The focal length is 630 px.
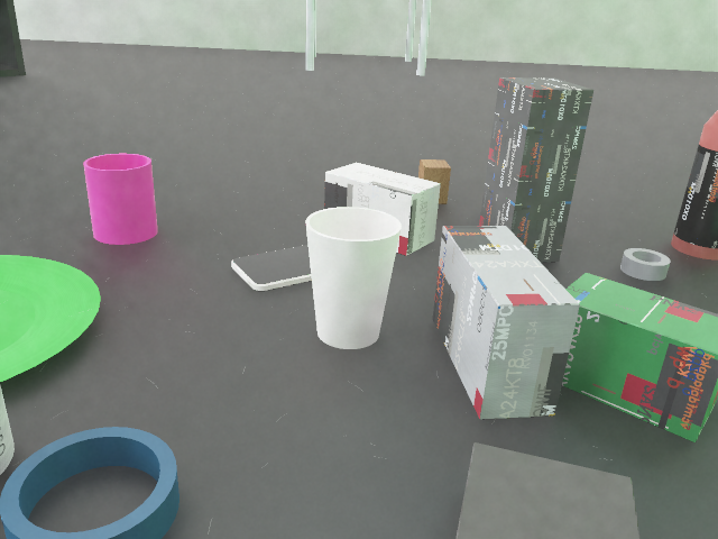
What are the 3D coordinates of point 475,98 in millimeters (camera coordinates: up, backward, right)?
(485, -1776, 329)

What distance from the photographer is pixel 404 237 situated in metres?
0.734

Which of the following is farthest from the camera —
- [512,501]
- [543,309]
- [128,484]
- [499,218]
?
[499,218]

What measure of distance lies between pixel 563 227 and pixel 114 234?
0.520 metres

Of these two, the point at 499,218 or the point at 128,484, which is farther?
the point at 499,218

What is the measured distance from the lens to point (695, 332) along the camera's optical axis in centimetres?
45.3

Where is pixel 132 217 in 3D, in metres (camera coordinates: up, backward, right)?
(0.060, -0.723, -0.261)

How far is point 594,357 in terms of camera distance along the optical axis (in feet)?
1.604

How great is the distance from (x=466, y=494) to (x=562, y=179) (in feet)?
1.479

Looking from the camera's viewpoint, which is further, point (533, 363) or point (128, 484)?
point (533, 363)

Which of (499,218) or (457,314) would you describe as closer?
(457,314)

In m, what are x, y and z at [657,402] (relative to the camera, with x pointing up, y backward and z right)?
(-0.099, -0.466, 0.222)

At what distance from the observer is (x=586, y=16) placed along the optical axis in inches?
101.69

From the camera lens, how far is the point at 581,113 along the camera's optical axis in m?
0.672

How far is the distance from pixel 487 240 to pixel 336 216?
0.135 m

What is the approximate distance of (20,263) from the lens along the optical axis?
0.644 m

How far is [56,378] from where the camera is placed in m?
0.491

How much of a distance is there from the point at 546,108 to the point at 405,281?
235 millimetres

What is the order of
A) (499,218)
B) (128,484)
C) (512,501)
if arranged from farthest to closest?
1. (499,218)
2. (128,484)
3. (512,501)

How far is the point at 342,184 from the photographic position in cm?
76.6

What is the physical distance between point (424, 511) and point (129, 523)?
172 millimetres

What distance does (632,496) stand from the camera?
0.353 meters

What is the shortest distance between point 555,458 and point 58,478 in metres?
0.327
